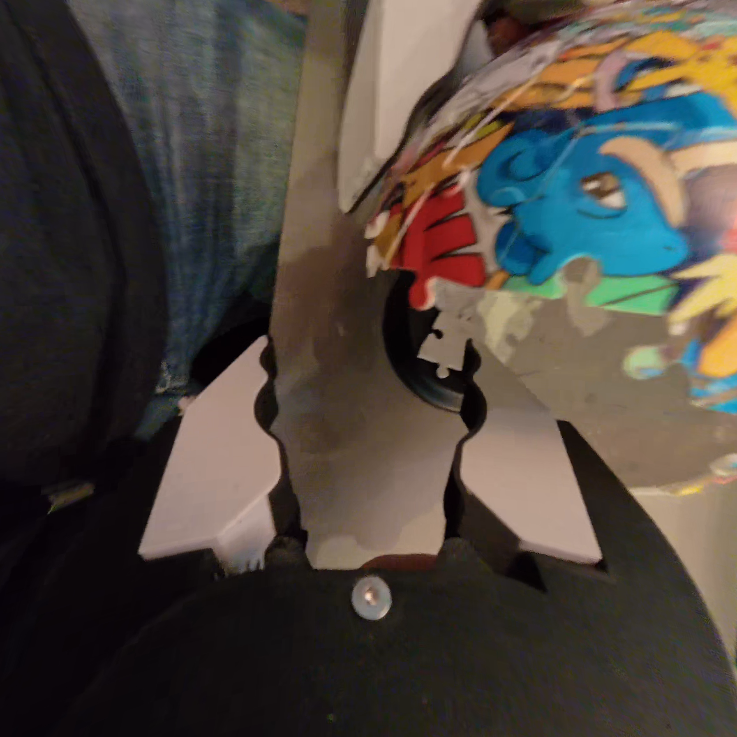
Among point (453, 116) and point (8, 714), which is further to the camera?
point (453, 116)

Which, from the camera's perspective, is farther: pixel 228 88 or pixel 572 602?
pixel 228 88

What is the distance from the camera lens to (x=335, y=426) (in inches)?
6.63

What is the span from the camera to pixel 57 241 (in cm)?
11.1

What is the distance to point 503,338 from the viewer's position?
0.265 ft

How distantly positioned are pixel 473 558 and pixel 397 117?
0.10 metres

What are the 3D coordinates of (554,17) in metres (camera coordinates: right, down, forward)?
(0.069, -0.129, 0.123)

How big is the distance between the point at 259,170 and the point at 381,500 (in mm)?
208

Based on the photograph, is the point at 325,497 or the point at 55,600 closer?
the point at 55,600

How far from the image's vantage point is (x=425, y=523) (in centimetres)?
17.0

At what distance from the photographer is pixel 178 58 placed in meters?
0.18

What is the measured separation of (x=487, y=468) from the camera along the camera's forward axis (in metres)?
0.07

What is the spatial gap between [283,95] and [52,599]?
0.846 feet

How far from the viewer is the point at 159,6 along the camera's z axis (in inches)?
6.74

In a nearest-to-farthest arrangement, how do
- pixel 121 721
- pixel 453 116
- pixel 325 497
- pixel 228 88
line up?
1. pixel 121 721
2. pixel 453 116
3. pixel 325 497
4. pixel 228 88

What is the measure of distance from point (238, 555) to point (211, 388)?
0.165 ft

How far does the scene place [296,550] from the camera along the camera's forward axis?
5.8 cm

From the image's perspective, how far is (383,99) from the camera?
8.4cm

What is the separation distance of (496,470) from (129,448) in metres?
0.16

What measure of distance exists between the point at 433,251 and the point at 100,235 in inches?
5.75

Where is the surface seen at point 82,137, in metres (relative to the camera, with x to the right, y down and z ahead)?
(-0.123, -0.099, 0.144)

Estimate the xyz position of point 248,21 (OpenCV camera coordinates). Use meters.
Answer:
(-0.070, -0.204, 0.196)

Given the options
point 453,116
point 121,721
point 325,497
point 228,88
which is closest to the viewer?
point 121,721
